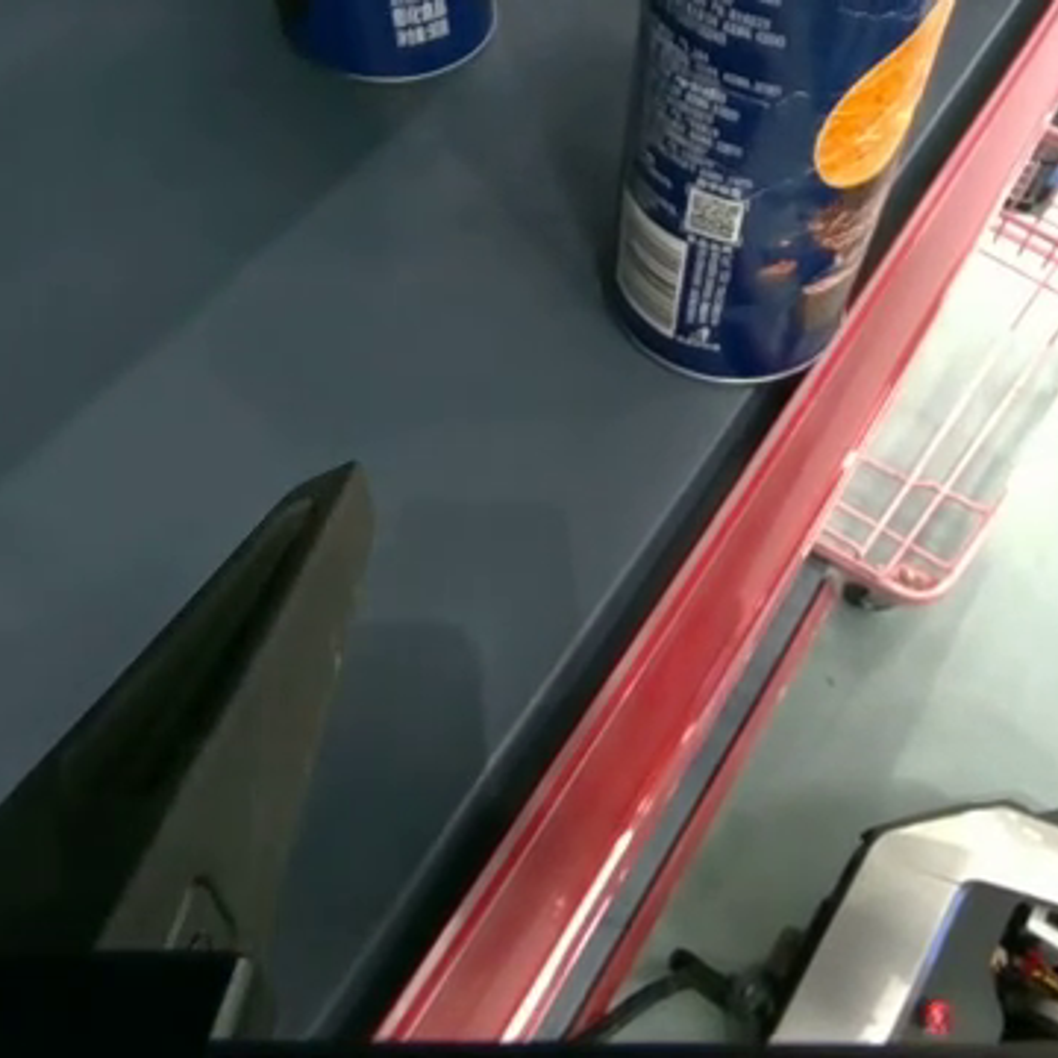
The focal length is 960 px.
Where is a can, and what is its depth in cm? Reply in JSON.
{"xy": [780, 86], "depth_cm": 18.4}
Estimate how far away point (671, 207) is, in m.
0.214
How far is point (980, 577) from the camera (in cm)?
132.5
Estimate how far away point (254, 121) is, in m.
0.279
